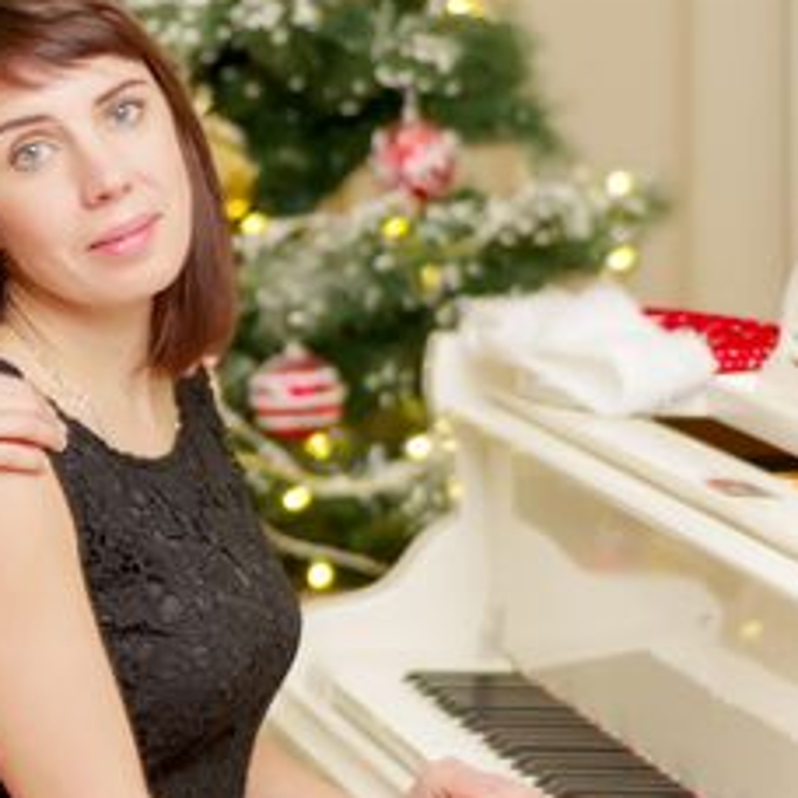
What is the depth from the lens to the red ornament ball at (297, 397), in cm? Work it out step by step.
Edge pixels: (248, 392), (346, 392)
True span across the view ≈ 15.1 cm
Span in pixels = 346 − 248 = 98 px
Focal length ≈ 2730 px
Depth = focal length × true span / span in pixels = 2730 × 15.1 / 98 = 420.6 cm
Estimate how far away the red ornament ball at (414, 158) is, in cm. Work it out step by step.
Edge pixels: (370, 158), (458, 158)
True span across the view ≈ 13.6 cm
Span in pixels = 458 − 370 = 88 px
Depth = focal length × true span / span in pixels = 2730 × 13.6 / 88 = 421.9 cm
